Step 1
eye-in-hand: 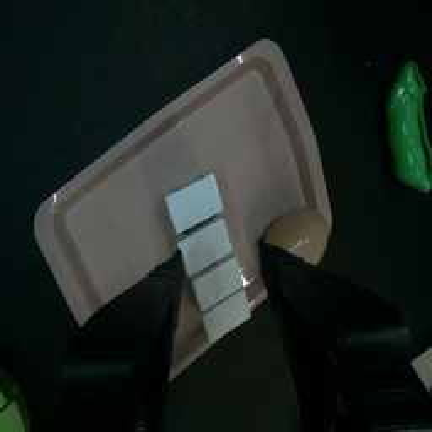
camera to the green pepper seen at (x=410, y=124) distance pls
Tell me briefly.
23.6 cm or so.
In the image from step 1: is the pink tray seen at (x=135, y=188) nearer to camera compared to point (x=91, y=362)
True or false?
false
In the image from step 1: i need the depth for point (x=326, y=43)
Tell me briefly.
22.2 cm or so.
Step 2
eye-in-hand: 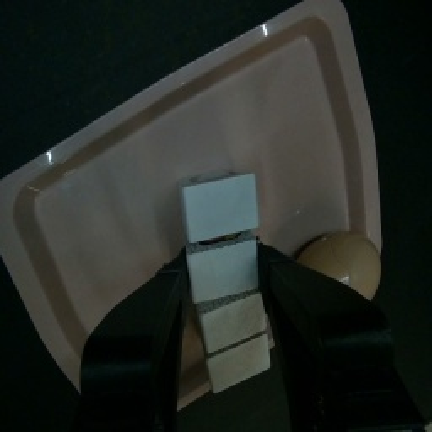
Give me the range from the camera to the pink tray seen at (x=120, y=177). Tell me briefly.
Around 15.0 cm.
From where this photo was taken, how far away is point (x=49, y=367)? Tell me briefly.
Approximately 16.7 cm.
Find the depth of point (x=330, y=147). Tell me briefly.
The camera is 16.9 cm from point (x=330, y=147).
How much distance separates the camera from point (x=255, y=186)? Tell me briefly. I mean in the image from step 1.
Approximately 22.8 cm.
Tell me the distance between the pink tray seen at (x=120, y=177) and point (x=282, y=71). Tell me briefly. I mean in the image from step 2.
Looks like 10.4 cm.
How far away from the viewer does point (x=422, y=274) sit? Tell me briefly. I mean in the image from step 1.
The camera is 28.6 cm from point (x=422, y=274).
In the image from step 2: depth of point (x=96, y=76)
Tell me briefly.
Estimated at 13.8 cm.
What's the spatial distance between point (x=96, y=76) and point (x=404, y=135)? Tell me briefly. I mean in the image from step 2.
19.3 cm
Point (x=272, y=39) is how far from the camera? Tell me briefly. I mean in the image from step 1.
Its depth is about 21.2 cm.
